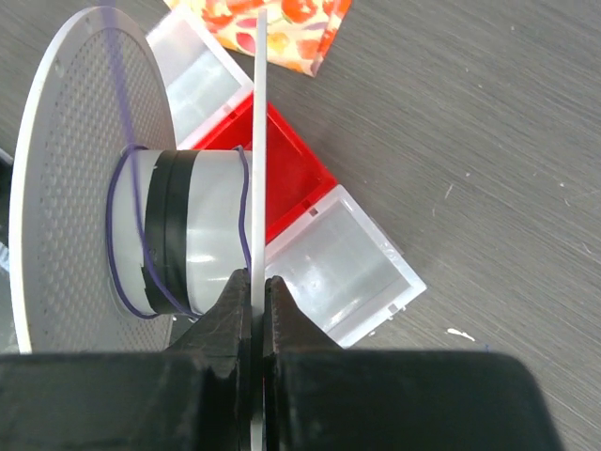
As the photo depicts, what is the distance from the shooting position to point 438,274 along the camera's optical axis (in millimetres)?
439

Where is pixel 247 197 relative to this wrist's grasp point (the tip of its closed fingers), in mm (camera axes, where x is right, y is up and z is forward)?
(-6, 31, 11)

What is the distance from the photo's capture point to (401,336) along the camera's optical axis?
0.444 meters

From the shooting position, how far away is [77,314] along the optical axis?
0.131 m

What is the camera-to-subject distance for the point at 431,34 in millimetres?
440

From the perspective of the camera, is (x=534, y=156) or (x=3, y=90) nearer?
(x=534, y=156)

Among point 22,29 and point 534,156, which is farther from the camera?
point 22,29

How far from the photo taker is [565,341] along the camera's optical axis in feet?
1.383

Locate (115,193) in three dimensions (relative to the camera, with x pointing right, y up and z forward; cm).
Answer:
(-7.4, 1.3, 15.8)

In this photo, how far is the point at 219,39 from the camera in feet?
1.494

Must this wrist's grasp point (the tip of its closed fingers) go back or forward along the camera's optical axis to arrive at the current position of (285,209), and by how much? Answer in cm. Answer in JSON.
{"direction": "forward", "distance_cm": 30.7}

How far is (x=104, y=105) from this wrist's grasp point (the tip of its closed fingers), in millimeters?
89

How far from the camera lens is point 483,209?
43.3cm

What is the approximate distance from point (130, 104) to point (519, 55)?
0.407 meters

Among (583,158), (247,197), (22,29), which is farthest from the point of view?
(22,29)

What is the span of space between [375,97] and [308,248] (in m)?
0.179

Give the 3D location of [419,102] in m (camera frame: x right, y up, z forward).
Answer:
(0.125, 0.130, 0.442)

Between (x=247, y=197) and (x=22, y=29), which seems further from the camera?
(x=22, y=29)

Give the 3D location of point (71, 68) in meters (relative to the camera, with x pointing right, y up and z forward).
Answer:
(-0.074, 0.051, 0.125)

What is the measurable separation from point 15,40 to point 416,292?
590 mm

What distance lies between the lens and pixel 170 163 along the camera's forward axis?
6.68 inches

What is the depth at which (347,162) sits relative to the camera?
17.81 inches

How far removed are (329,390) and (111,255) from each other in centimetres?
14.4

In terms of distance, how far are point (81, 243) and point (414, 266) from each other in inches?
14.46

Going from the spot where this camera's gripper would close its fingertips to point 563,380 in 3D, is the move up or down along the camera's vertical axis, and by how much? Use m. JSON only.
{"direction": "down", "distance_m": 0.135}

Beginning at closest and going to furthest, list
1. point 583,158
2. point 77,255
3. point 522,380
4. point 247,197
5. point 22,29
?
point 522,380
point 77,255
point 247,197
point 583,158
point 22,29

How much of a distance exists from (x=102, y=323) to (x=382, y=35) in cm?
41.8
